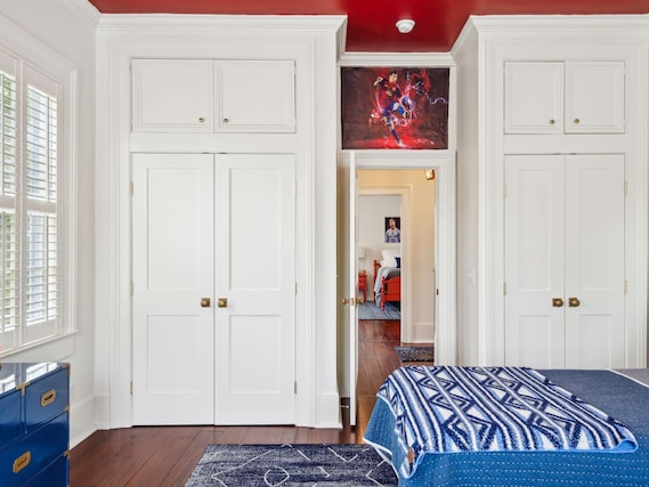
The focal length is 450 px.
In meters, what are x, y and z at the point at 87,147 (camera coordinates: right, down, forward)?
(-1.59, -0.64, 3.07)

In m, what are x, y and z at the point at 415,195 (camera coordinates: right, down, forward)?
(1.19, -0.62, 5.80)

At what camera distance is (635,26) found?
3032 mm

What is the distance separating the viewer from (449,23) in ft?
10.3

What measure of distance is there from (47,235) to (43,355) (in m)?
0.68

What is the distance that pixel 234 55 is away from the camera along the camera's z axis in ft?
10.4

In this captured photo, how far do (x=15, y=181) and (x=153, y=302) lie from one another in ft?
3.81

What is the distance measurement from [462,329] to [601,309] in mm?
982

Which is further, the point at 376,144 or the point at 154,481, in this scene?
the point at 376,144

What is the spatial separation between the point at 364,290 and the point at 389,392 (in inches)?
312

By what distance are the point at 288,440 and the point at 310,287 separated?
101cm

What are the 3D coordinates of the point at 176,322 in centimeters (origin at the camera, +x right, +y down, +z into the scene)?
(-104, 55, 319)

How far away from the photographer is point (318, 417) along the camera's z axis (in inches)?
124

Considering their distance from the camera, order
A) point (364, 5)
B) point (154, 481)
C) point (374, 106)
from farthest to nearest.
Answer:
1. point (374, 106)
2. point (364, 5)
3. point (154, 481)

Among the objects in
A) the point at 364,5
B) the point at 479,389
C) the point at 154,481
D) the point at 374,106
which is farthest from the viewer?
the point at 374,106

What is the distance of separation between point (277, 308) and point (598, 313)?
2235mm

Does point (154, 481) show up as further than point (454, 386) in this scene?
Yes

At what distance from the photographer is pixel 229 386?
3.18 meters

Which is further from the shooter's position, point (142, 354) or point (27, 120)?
point (142, 354)

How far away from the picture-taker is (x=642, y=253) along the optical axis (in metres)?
3.05

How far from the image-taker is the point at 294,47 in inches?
124

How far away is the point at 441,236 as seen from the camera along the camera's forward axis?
373cm

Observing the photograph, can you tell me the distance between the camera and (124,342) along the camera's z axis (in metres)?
3.18
